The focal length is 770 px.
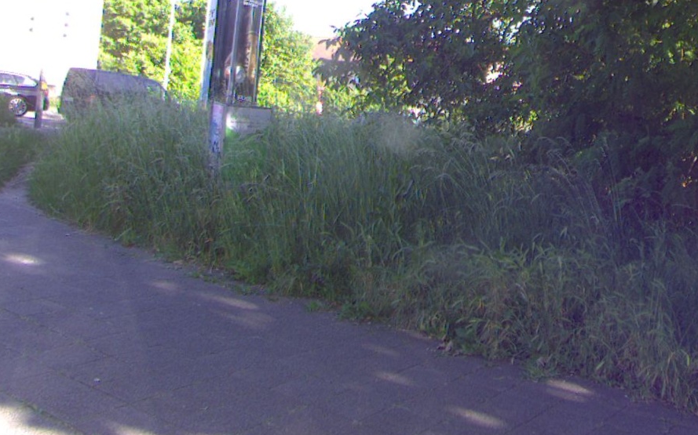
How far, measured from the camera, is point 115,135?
9.32m

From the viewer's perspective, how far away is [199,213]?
23.0 feet

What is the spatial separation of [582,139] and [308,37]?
1596 inches

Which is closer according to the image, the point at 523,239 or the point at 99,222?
the point at 523,239

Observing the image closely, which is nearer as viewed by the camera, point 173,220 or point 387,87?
point 173,220

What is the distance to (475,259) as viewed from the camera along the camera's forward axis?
6182mm

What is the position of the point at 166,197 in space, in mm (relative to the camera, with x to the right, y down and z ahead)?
(-1596, -193, 7398)

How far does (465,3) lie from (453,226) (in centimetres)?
375

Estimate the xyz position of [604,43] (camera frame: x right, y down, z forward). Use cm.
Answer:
(231, -151, 666)

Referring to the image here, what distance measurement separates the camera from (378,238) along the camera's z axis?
21.4 feet

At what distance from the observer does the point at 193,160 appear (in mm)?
8679

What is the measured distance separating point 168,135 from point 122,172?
6.32 ft

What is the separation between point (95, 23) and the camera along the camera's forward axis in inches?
1664

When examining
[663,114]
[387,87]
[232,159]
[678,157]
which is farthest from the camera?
[387,87]

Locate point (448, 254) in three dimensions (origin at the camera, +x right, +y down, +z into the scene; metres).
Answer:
(0.83, 0.29, 6.40)

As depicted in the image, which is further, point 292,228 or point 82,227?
point 82,227

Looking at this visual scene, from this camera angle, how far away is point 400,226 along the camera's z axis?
6512 mm

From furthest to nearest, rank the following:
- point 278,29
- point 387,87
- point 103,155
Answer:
point 278,29 → point 387,87 → point 103,155

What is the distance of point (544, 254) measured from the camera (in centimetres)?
506

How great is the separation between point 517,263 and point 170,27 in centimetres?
3558

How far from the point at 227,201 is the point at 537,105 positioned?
3095mm

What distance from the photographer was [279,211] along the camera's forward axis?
743 cm

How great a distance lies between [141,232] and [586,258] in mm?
4052
